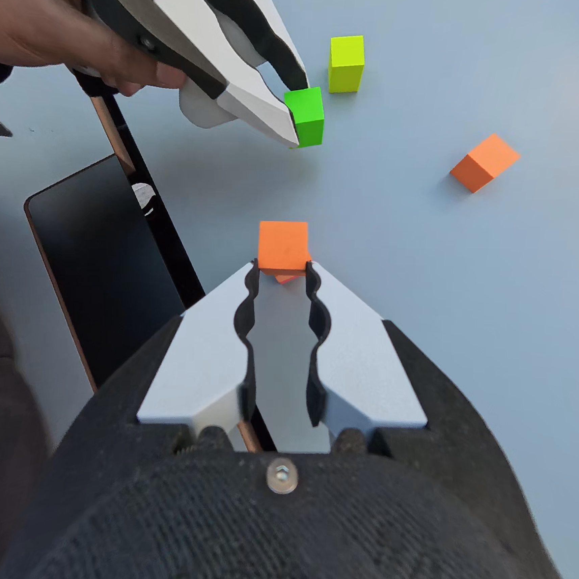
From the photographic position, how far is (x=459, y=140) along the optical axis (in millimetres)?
228

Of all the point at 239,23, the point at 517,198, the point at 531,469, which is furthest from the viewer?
the point at 517,198

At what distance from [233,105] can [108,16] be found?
6.0 centimetres

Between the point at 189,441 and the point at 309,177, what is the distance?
0.710 feet

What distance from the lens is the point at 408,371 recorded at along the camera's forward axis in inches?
2.98

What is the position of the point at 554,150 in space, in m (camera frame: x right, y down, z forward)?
(0.213, -0.112, 0.223)

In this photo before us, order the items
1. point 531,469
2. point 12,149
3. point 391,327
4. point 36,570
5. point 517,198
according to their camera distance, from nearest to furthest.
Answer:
point 36,570
point 391,327
point 531,469
point 517,198
point 12,149

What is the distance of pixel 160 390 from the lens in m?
0.068

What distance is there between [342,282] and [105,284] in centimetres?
20.0

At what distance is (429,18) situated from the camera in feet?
0.788

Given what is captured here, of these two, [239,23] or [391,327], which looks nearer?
[391,327]

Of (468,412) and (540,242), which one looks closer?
(468,412)

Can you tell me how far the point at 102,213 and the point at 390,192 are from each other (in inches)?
9.80

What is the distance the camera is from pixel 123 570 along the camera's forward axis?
39mm

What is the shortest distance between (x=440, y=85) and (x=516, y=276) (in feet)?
0.562

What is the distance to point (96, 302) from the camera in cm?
22.7

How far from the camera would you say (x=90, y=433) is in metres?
0.059

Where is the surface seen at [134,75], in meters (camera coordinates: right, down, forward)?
(-0.083, -0.114, 0.142)

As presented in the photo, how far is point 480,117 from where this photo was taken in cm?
22.9

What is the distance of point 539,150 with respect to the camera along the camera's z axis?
0.733 ft

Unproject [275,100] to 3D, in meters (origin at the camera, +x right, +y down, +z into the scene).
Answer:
(-0.009, -0.111, 0.159)

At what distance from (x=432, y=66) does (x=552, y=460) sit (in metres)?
0.322

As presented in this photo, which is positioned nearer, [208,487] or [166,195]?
[208,487]
